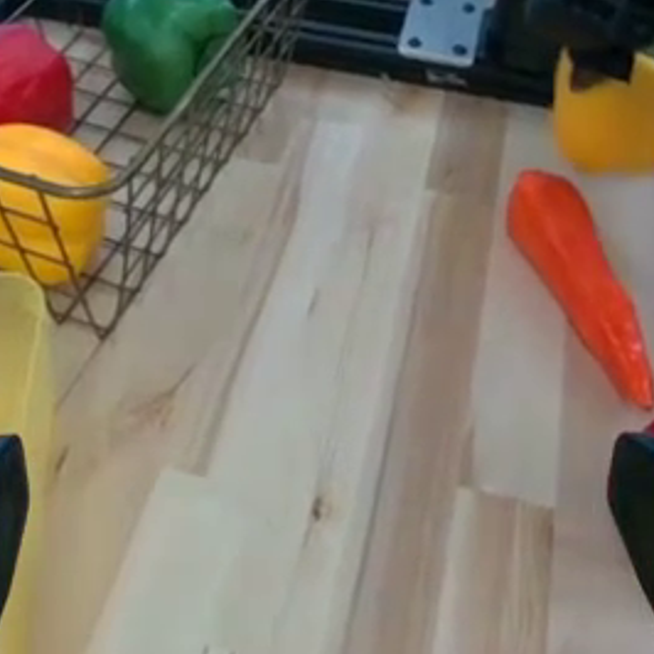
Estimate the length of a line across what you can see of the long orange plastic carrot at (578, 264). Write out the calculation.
Actual size ≈ 12.6 cm
Endpoints: (519, 177), (652, 372)
Size in pixels = √((652 − 519)² + (372 − 177)²) = 236 px
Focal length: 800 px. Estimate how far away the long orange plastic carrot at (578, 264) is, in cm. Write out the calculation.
Depth = focal length × actual size / size in pixels = 800 × 12.6 / 236 = 42.7 cm
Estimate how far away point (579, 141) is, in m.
0.437
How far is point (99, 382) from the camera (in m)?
0.393
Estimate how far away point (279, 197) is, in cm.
47.3
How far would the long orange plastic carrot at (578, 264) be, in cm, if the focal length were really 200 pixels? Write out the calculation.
Depth = focal length × actual size / size in pixels = 200 × 12.6 / 236 = 10.7 cm
